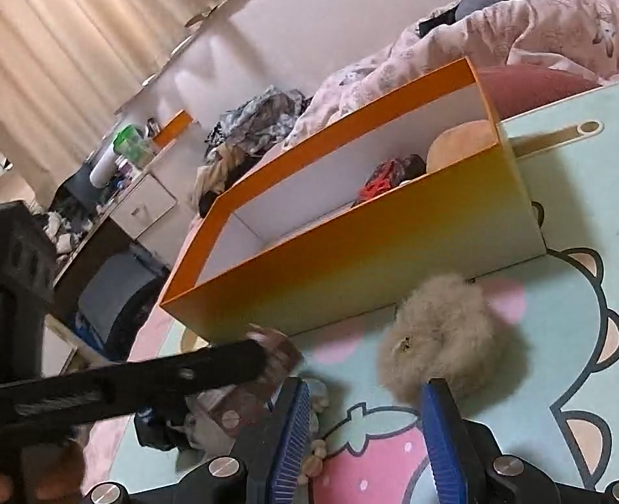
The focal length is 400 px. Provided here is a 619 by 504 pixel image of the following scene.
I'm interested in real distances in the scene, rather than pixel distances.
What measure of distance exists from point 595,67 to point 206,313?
2.069 feet

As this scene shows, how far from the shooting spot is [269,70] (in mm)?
1469

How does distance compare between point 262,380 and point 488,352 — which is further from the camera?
point 262,380

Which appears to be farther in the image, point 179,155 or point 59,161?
point 59,161

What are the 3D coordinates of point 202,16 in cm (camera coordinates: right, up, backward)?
(-42.0, 87.3, -127.7)

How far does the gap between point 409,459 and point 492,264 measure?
99 mm

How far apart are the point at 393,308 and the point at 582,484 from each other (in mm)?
137

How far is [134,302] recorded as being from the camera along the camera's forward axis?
1.75m

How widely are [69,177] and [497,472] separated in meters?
2.31

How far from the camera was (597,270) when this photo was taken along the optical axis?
14.3 cm

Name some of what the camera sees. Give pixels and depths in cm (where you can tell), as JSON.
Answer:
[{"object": "shell-bead string", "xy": [316, 449]}, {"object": "beige fluffy scrunchie", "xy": [446, 341], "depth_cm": 14.2}]

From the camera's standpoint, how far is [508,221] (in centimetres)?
16.1

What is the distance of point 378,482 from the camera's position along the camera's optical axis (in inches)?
5.77

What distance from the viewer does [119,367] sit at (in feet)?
0.40

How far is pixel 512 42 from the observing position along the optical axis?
19.42 inches

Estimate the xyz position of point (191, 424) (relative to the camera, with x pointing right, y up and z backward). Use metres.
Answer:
(-0.074, -0.101, -0.220)

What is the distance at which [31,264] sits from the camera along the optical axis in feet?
0.54

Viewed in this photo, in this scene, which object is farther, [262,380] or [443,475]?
[262,380]
